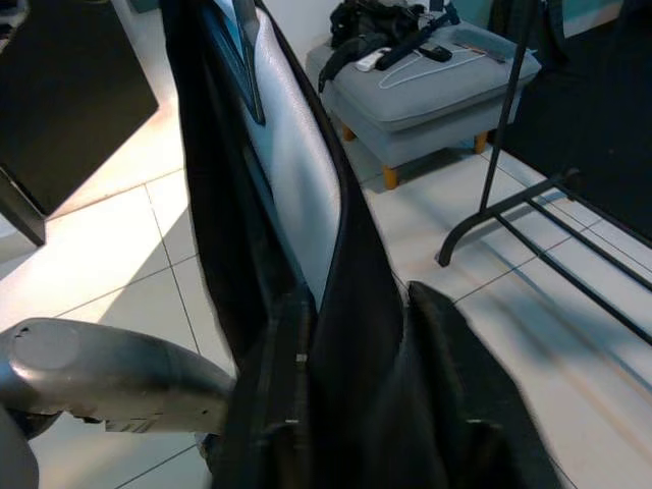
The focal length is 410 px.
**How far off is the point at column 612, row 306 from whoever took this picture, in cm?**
approximately 93.1 centimeters

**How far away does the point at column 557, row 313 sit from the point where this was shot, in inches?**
approximately 36.9 inches

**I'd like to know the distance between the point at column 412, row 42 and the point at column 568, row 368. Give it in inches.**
approximately 36.5 inches

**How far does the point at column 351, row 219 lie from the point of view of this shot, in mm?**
approximately 83 millimeters

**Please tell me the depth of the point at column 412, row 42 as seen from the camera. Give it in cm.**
approximately 117.1 centimeters

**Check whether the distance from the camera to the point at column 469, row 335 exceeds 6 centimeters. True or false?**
true

